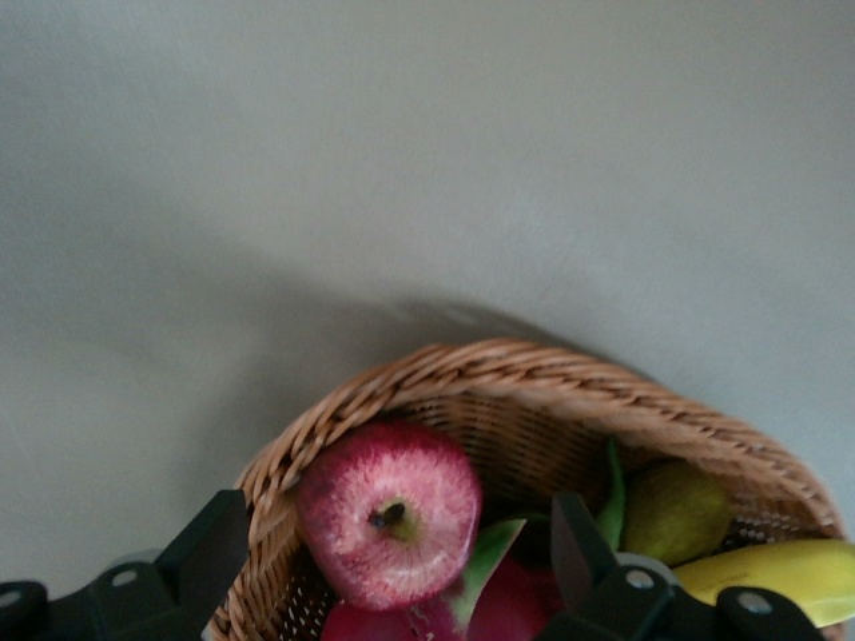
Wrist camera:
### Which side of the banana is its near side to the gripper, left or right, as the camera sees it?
left

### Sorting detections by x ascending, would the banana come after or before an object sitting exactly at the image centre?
after

